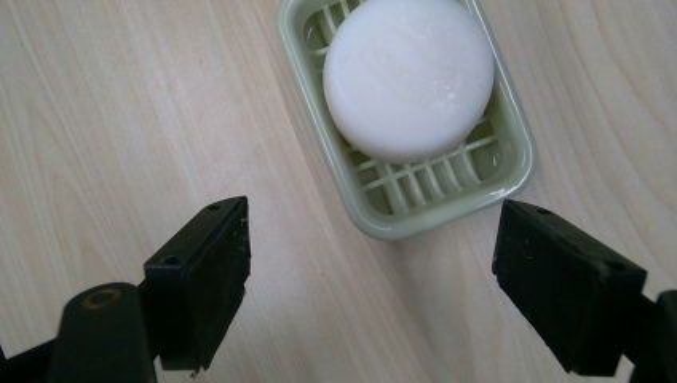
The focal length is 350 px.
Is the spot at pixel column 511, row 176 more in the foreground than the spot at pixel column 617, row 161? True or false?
True.
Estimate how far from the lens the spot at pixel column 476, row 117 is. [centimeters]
12.6
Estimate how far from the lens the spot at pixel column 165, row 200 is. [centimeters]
18.9
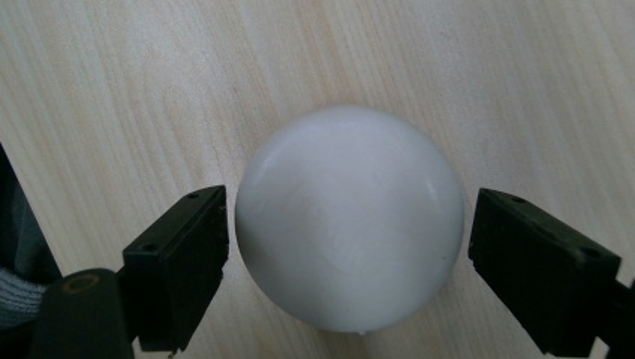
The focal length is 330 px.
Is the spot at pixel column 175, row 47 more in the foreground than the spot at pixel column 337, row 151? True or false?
False.
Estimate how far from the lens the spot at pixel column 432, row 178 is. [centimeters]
8.9
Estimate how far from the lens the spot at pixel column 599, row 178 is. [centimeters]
11.7
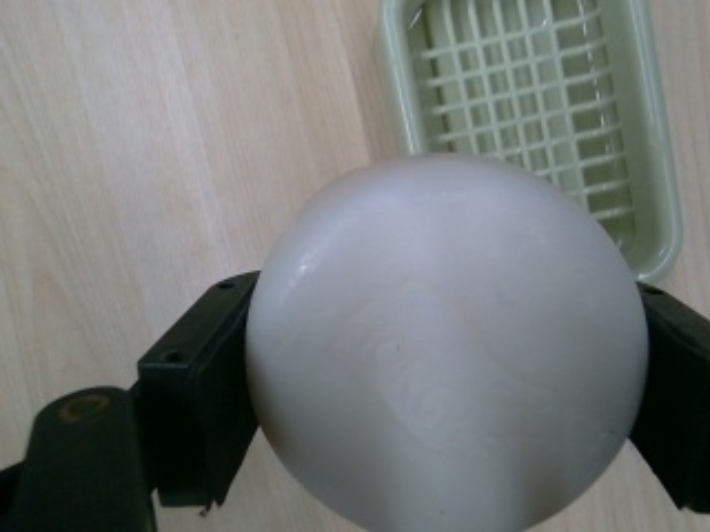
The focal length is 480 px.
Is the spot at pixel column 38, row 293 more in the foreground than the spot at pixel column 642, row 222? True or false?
False.
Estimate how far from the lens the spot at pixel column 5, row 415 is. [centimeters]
20.6
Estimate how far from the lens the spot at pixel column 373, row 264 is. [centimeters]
6.5
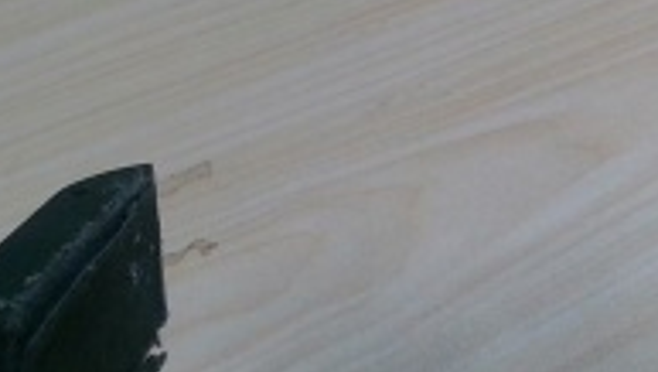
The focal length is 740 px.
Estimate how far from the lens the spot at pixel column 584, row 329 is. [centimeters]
17.8
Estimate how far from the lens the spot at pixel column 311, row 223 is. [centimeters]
20.8
